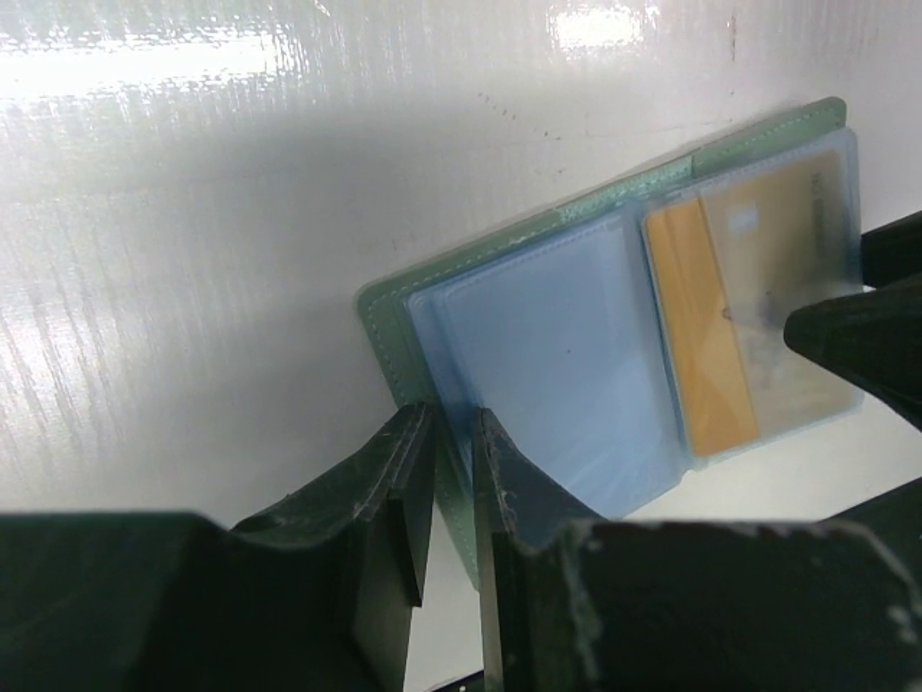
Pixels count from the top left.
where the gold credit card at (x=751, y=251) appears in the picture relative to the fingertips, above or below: above
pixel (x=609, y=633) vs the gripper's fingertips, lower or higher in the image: lower
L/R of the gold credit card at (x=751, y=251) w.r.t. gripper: right
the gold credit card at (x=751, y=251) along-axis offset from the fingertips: 48 millimetres
